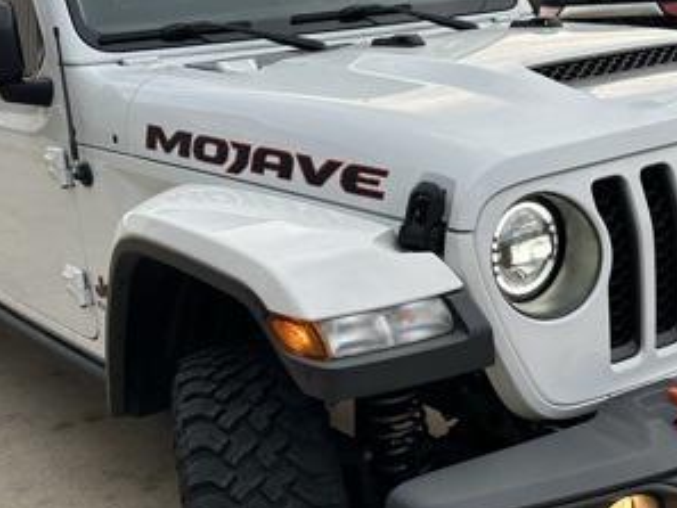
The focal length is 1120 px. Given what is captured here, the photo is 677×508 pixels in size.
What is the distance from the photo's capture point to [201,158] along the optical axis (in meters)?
2.54

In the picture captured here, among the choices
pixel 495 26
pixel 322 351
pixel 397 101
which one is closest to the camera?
pixel 322 351

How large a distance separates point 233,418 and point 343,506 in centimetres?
27

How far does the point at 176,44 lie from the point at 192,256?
1.05 metres

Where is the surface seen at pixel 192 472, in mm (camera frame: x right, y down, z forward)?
(-275, 414, 2114)

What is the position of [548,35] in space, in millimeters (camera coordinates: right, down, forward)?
(576, -599, 3071)

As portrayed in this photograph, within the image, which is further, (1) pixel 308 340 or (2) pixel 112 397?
(2) pixel 112 397

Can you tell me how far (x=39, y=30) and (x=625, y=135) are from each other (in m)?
1.72

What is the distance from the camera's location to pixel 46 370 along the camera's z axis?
16.1 ft

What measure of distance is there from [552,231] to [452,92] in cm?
44

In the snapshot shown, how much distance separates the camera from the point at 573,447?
1887mm

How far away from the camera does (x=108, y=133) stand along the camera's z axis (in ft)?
9.33

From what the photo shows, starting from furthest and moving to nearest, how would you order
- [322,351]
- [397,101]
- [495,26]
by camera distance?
[495,26]
[397,101]
[322,351]

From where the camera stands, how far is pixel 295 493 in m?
2.04

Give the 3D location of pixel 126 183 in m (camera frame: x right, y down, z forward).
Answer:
(-0.52, -0.17, 2.80)

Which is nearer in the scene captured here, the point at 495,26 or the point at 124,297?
the point at 124,297

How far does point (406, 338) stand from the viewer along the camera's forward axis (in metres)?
1.85

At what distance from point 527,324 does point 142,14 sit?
5.19 feet

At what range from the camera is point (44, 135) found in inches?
124

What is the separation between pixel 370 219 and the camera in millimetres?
2112

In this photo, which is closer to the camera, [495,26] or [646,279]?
[646,279]

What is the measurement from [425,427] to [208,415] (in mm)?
446

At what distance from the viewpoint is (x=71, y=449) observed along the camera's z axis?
4.03 meters
